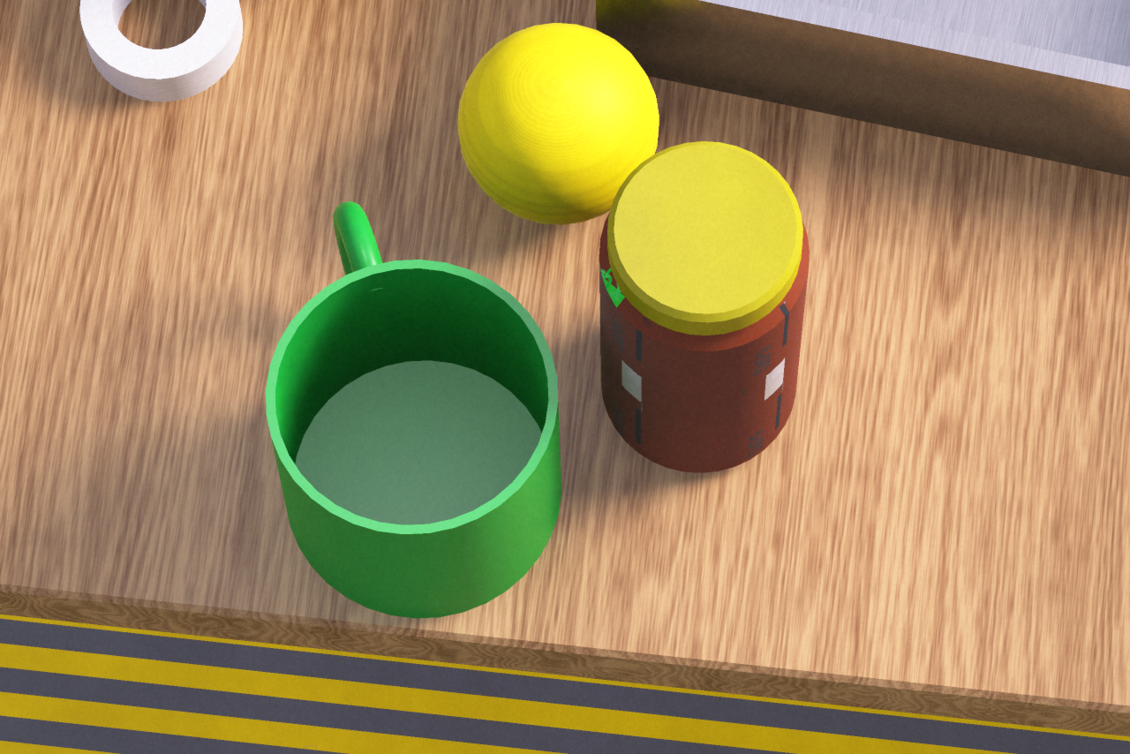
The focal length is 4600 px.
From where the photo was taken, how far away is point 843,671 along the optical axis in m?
1.491

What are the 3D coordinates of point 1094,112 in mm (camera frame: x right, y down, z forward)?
(174, -87, 1510)

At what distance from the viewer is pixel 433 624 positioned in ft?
4.917

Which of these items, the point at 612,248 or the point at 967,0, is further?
the point at 967,0

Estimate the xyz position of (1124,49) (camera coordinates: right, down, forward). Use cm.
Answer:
(19.0, -11.1, 156.4)

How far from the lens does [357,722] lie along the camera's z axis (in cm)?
240.9

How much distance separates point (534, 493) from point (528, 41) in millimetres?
158

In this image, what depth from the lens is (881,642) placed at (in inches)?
58.85

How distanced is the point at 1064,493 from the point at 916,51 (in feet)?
0.502

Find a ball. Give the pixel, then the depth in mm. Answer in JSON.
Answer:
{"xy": [556, 122], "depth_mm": 1491}

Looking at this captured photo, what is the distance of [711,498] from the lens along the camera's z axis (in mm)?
1513

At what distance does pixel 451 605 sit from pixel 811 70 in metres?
0.216

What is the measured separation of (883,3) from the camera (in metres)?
1.571

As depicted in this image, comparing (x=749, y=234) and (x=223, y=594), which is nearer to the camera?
(x=749, y=234)

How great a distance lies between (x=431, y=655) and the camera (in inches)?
59.75

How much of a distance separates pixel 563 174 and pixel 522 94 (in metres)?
0.029

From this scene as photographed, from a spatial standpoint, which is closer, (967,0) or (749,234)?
(749,234)

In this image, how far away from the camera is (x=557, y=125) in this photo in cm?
149.1
